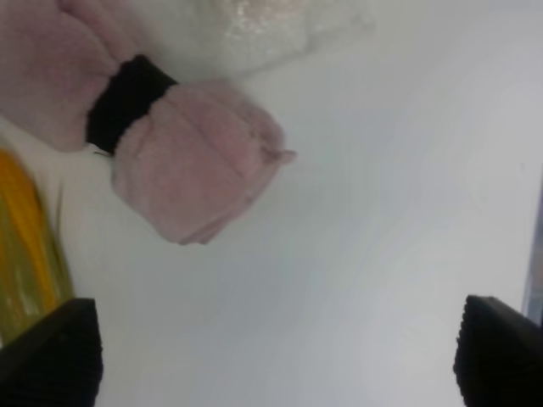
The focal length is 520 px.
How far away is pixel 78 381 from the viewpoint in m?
0.096

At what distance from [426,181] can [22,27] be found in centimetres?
26.0

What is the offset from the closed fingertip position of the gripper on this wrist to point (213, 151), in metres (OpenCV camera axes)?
(-0.033, -0.057, 0.145)

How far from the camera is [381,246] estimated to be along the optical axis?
0.364m

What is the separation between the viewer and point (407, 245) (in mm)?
365

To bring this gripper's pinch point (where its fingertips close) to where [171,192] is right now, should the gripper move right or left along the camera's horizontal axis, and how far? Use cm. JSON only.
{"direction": "left", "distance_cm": 5.5}

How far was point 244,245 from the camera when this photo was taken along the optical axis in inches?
14.13

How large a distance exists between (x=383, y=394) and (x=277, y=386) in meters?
0.077

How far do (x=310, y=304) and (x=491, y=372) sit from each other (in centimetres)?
27.4

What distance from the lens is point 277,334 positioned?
1.211 ft

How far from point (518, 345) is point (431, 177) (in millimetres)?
275

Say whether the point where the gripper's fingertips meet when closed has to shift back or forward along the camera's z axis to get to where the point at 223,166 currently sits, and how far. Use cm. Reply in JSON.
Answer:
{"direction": "forward", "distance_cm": 14.5}

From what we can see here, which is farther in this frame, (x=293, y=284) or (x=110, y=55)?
(x=293, y=284)

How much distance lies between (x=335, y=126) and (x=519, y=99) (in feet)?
0.413

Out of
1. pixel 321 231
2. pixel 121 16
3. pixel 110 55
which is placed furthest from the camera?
pixel 321 231

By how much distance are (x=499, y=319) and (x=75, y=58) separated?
234mm

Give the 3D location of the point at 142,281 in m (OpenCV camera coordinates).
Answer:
(-0.091, 0.053, 0.359)

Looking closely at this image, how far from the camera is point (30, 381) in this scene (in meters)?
0.083

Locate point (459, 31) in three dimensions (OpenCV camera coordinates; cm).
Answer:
(12.3, -11.4, 34.4)

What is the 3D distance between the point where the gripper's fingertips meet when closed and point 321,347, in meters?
0.264

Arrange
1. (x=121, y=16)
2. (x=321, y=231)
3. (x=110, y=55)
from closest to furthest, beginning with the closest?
(x=110, y=55) < (x=121, y=16) < (x=321, y=231)

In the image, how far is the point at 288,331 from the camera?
369 millimetres

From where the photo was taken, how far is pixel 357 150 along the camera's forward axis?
0.353 meters

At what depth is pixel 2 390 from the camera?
0.078 metres

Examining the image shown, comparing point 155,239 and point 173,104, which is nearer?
point 173,104

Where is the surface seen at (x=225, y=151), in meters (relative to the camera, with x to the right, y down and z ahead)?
(-0.025, -0.027, 0.268)

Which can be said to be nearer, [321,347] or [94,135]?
[94,135]
